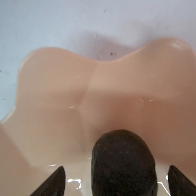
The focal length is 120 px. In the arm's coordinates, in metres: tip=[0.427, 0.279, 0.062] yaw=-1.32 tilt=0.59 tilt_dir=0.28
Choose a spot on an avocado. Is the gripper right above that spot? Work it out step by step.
Avocado: at (123, 160)
Spot straight below the gripper: (114, 172)
Gap right in the image ≈ 0.007 m
Gap up in the image ≈ 0.011 m
Image right, in the arm's axes = (cos(yaw), sin(yaw)) = (cos(-1.32), sin(-1.32)) = (0.248, -0.969)
Image up, in the arm's axes = (-sin(yaw), cos(yaw)) = (0.969, 0.248)
Move = gap right * image right + gap up * image up = 0.007 * (0.248, -0.969) + 0.011 * (0.969, 0.248) = (0.012, -0.004) m
New position = tip + move = (0.427, 0.279) + (0.012, -0.004) = (0.439, 0.275) m
Distance to move = sqrt(0.012^2 + (-0.004)^2) = 0.013 m
Lined up (within 0.02 m)? 0.013 < 0.02, so yes
